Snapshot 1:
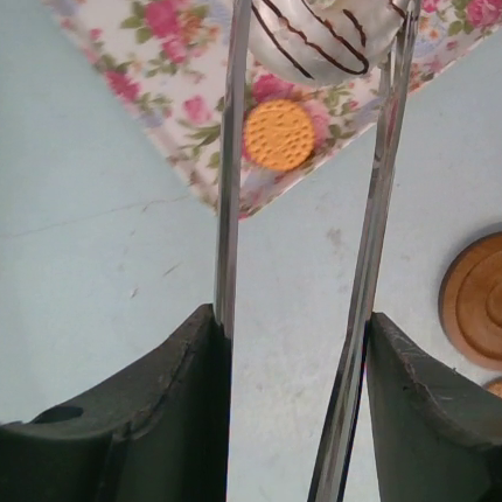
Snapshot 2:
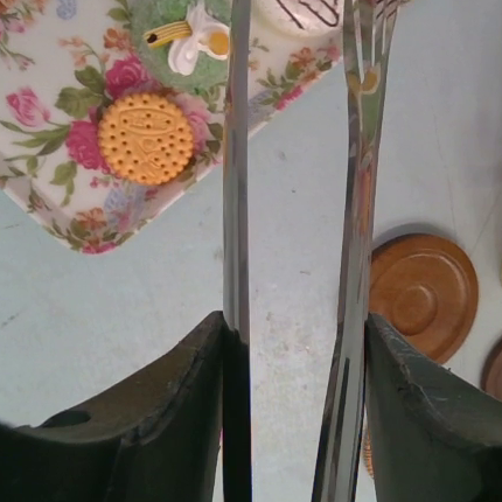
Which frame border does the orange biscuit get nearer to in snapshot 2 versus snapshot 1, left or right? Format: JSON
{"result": "left"}
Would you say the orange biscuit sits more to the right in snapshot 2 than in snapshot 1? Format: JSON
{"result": "no"}
